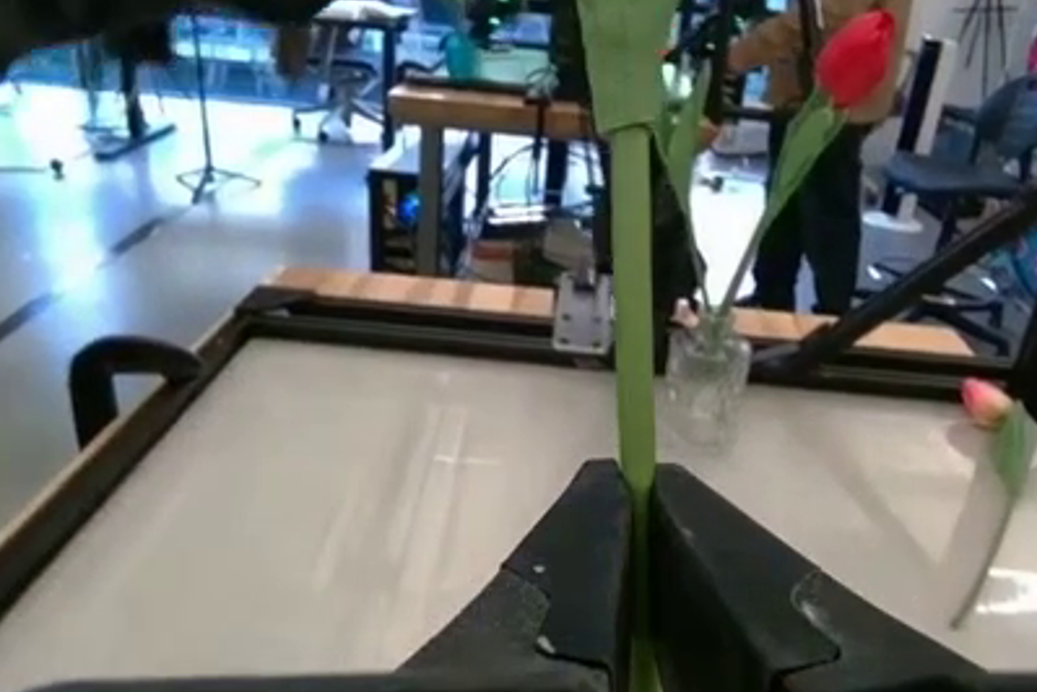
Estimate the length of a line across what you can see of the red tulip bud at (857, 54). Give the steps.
Real size ~ 3.9 cm
Opposite edges: (837, 34), (883, 80)
Size in pixels = sqrt((883 - 837)**2 + (80 - 34)**2) = 65 px
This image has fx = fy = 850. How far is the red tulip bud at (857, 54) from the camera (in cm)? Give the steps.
Distance from the camera = focal length * real size / size in pixels = 850 * 3.9 / 65 = 51.0 cm
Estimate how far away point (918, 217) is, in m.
3.885
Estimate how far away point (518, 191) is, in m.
3.316
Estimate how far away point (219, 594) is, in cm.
47.6
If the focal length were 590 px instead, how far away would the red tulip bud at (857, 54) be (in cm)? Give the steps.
Distance from the camera = focal length * real size / size in pixels = 590 * 3.9 / 65 = 35.4 cm
